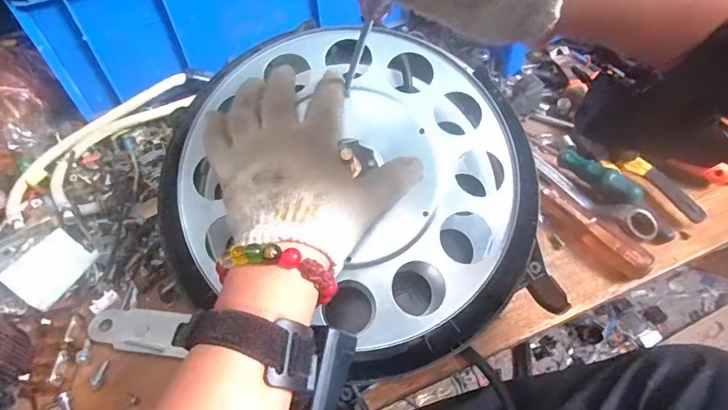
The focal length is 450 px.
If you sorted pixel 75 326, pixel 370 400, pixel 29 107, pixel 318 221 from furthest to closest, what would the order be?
pixel 29 107 > pixel 75 326 > pixel 370 400 > pixel 318 221

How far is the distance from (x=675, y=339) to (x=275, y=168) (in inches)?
48.73

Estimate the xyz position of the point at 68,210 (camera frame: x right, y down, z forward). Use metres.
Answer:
(-0.309, 0.006, 0.471)

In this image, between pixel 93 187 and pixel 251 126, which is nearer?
pixel 251 126

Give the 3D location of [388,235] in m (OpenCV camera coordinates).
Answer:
(0.019, 0.023, 0.341)

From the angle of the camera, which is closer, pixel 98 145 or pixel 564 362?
pixel 98 145

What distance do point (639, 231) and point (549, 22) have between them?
32.0 centimetres

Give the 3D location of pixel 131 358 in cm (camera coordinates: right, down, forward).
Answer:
(-19.9, 13.2, 38.7)

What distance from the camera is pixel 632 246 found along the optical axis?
1.355 ft

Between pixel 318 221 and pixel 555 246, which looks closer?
pixel 318 221

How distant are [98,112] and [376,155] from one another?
0.41 m

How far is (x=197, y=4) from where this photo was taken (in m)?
0.53

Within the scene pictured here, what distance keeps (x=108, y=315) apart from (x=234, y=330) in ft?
0.79

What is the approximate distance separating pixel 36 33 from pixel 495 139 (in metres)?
0.48

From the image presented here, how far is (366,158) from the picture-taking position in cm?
34.6

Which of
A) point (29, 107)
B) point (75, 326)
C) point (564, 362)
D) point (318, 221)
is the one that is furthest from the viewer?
point (564, 362)

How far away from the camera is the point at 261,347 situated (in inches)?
9.33

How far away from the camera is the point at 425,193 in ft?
1.13

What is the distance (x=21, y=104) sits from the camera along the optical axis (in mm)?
524

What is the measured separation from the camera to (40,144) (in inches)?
20.94

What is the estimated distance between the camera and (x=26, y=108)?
52.8cm

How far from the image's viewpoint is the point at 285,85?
353 mm

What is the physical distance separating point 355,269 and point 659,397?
11.16 inches
